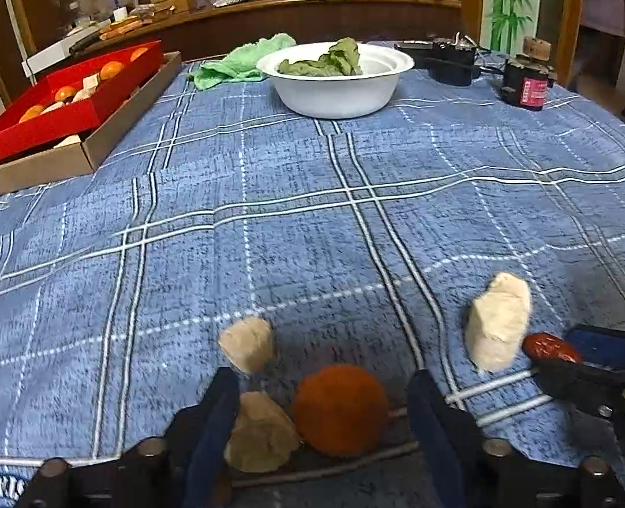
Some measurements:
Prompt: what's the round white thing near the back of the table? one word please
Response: bowl

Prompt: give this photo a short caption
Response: gripper reaching over a kitchen table

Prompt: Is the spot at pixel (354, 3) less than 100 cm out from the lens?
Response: Yes.

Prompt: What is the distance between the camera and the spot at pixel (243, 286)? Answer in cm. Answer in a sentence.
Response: Measured from the camera, the spot at pixel (243, 286) is 18.3 cm away.

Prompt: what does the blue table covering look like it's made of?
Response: fabric

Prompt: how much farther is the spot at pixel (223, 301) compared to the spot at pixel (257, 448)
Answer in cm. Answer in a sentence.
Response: In this image, the spot at pixel (223, 301) is behind the spot at pixel (257, 448) by roughly 6.5 cm.

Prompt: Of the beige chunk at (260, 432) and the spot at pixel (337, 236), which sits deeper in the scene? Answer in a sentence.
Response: Comparing the spot at pixel (337, 236) and the beige chunk at (260, 432), the more distant object is the spot at pixel (337, 236).

